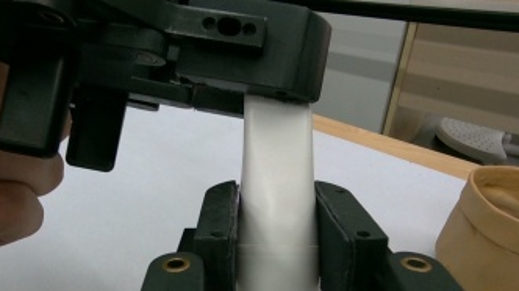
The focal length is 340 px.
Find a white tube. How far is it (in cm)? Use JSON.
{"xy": [275, 249], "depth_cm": 8.3}
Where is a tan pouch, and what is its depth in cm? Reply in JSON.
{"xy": [507, 243], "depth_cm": 18.9}
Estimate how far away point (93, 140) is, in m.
0.13
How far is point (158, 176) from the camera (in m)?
0.36
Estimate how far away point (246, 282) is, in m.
0.08
